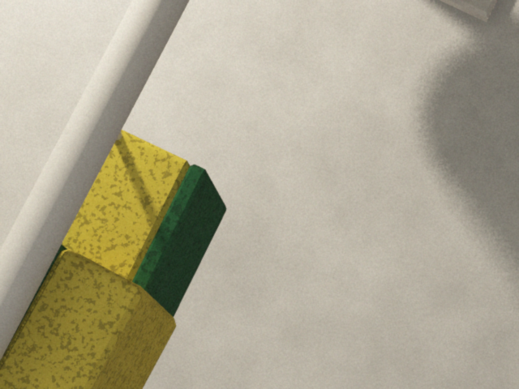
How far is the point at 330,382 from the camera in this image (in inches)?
33.49

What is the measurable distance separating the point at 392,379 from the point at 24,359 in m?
0.323

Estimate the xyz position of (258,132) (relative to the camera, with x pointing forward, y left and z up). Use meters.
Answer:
(0.874, 0.001, 0.031)

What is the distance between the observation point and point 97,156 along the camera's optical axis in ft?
1.819

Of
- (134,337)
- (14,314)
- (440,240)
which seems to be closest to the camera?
(14,314)

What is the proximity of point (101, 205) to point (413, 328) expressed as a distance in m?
0.297

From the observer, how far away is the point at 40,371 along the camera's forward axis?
560 mm

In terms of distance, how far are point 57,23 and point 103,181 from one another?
0.311 metres

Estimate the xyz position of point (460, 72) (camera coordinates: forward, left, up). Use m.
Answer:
(0.872, -0.100, 0.061)

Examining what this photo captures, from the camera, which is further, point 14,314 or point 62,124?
point 62,124

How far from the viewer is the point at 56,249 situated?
554 millimetres

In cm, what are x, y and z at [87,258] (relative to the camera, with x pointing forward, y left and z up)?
(59.0, 5.8, -2.2)

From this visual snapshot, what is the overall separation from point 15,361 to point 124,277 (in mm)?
50

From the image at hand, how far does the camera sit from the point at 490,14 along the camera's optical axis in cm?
87.1

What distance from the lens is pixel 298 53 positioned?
879 mm

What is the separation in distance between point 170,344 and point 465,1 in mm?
224

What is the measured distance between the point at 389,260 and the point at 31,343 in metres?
0.328

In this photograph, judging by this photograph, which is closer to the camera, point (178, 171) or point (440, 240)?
point (178, 171)

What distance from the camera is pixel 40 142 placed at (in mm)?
880

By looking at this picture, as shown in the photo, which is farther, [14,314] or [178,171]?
[178,171]

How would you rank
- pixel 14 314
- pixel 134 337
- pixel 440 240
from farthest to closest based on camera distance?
pixel 440 240 → pixel 134 337 → pixel 14 314

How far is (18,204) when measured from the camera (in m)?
0.875

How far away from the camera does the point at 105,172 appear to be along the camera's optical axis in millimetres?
595
